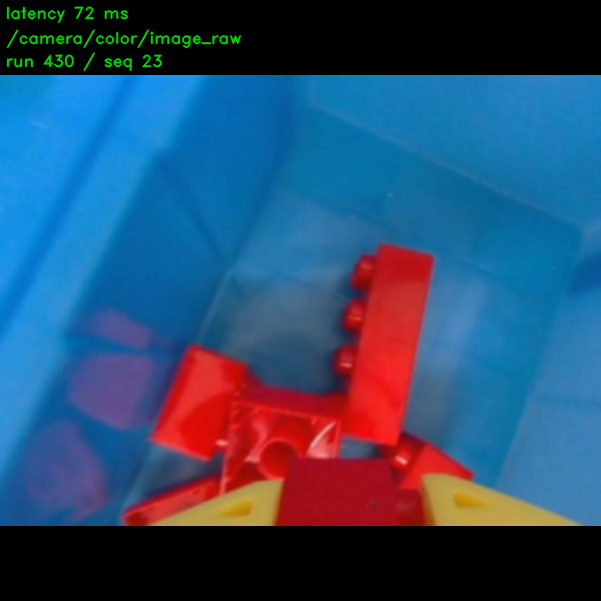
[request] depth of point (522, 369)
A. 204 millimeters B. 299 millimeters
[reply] A. 204 millimeters
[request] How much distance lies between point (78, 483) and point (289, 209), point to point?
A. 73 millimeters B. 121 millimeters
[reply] B. 121 millimeters
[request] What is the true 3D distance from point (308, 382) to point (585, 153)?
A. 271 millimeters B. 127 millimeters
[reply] B. 127 millimeters
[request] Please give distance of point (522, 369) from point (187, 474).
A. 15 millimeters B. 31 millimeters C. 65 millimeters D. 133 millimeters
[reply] D. 133 millimeters
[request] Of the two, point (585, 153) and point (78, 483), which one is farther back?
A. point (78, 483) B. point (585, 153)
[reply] B. point (585, 153)
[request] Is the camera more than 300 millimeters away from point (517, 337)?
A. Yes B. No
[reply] B. No
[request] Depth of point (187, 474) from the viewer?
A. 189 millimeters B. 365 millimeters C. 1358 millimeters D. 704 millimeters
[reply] A. 189 millimeters
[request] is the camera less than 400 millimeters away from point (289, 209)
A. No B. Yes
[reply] B. Yes
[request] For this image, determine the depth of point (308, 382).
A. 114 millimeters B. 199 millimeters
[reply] B. 199 millimeters
